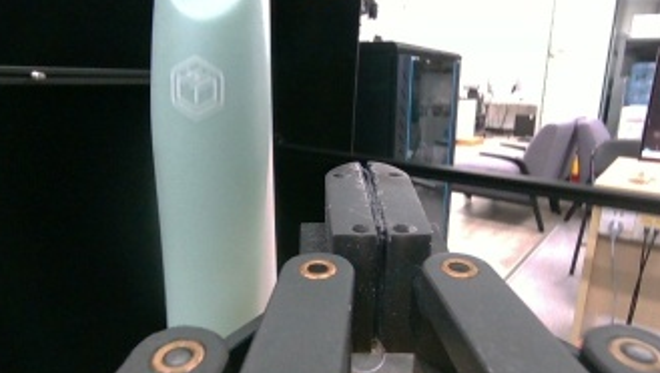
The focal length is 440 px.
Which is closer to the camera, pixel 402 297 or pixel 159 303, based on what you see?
pixel 402 297

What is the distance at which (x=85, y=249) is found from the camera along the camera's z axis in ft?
3.644

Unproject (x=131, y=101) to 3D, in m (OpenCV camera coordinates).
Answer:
(-0.511, -0.220, 1.131)

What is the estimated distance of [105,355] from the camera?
1.203 m

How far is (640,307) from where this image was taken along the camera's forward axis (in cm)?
127.3

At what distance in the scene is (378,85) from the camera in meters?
1.485

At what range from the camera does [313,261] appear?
7.4 cm

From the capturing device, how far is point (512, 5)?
4432mm

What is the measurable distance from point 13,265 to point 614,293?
5.369ft

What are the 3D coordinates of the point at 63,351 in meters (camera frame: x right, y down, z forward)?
(-0.681, 0.423, 1.117)

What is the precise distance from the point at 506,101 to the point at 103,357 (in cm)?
450.9

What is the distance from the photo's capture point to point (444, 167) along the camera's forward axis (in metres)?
1.120

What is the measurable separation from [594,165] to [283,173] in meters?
1.507

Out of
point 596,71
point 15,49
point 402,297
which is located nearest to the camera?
point 402,297

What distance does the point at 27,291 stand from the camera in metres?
1.027

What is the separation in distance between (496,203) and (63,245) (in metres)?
3.363

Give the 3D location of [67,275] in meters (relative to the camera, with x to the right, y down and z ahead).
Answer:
(-0.653, 0.222, 1.089)

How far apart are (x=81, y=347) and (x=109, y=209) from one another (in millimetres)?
374

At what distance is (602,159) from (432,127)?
2.820ft

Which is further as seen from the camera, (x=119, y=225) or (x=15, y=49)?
(x=119, y=225)

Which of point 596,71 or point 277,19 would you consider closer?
point 277,19

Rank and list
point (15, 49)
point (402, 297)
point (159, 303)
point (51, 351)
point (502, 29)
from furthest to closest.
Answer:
point (502, 29) > point (159, 303) > point (51, 351) > point (15, 49) > point (402, 297)

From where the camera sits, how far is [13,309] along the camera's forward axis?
1013 mm
